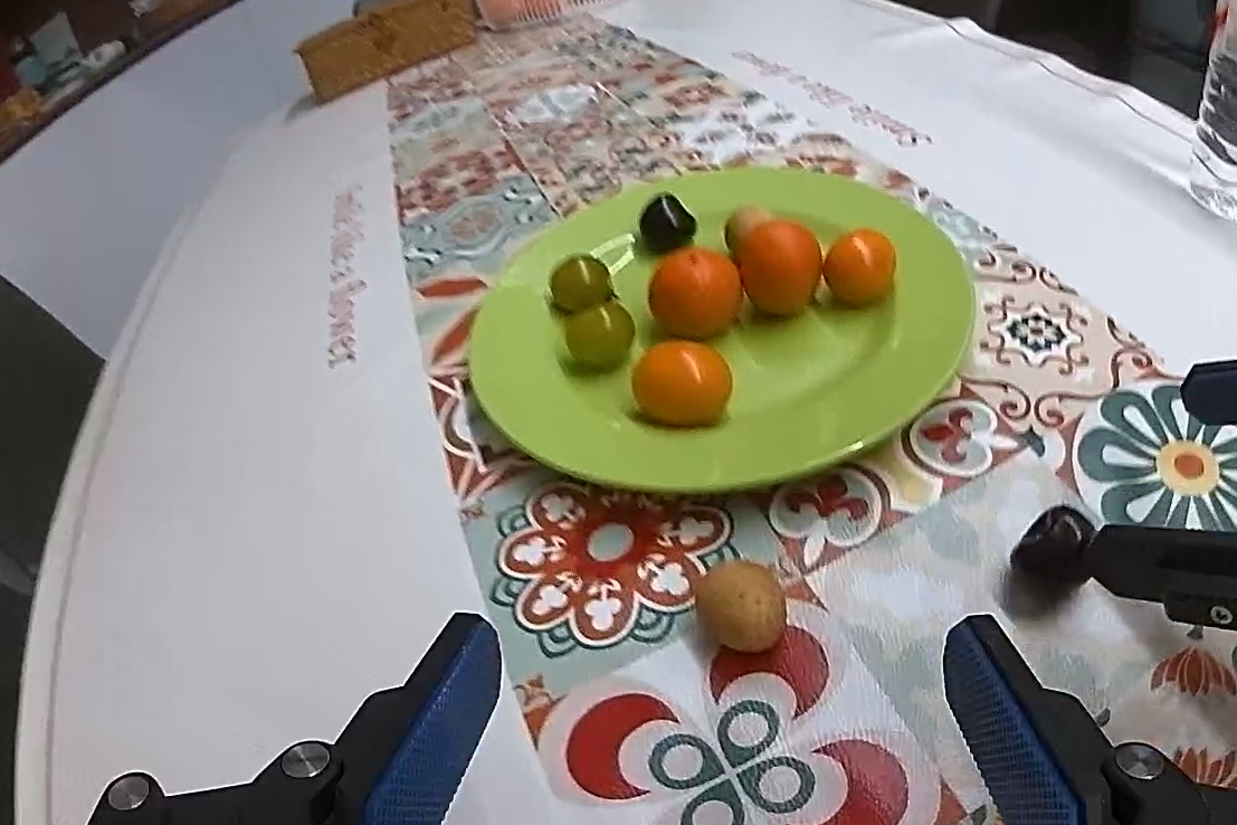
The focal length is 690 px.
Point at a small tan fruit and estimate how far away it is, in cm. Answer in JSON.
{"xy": [739, 597], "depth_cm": 18.9}
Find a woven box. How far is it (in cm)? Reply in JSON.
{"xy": [428, 21], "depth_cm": 75.8}
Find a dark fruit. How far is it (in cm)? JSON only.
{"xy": [1055, 541], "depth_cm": 18.8}
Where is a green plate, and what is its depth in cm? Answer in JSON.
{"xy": [831, 380], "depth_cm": 26.3}
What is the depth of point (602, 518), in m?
0.242
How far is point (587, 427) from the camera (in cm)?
25.0
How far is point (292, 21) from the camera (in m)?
1.280
